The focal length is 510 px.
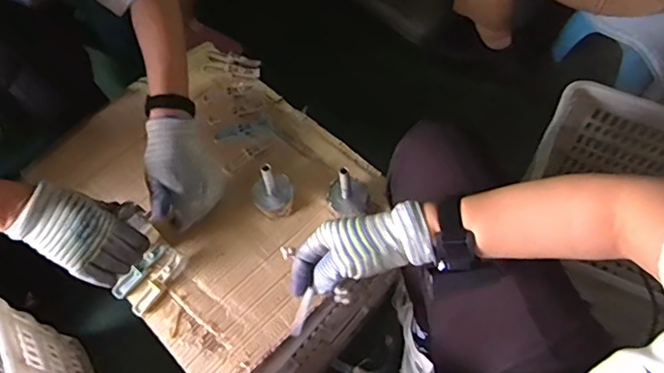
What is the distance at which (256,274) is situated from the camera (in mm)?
747

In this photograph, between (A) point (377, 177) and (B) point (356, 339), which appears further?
(B) point (356, 339)

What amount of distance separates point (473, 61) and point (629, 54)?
14.16 inches

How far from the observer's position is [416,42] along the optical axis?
140.9cm

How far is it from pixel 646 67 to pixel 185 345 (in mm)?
1197

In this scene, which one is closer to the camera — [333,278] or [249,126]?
[333,278]

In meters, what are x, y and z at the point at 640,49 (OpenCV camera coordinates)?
(0.720, -0.320, 1.202)

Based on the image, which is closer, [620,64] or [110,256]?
[110,256]

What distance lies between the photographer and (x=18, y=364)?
2.369ft

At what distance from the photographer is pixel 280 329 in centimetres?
70.3

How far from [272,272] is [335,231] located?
25.3 centimetres

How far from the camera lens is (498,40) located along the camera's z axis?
1.287 m

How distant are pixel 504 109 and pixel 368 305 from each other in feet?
2.198

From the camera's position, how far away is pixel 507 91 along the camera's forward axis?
1.344 metres

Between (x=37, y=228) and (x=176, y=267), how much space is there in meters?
0.188

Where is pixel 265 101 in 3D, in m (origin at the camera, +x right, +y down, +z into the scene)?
(-0.117, -0.150, 0.905)

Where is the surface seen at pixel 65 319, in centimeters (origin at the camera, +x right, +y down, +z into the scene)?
(-51.8, 25.9, 100.1)

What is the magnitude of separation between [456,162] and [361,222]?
17.3 cm

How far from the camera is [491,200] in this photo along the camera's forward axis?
485 mm

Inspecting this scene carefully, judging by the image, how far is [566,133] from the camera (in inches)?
42.08

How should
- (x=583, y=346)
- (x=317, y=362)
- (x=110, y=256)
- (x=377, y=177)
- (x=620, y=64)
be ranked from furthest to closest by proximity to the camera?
(x=620, y=64) > (x=317, y=362) > (x=377, y=177) > (x=110, y=256) > (x=583, y=346)

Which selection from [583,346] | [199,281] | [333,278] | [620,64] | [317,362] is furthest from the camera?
[620,64]

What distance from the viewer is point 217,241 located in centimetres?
78.0
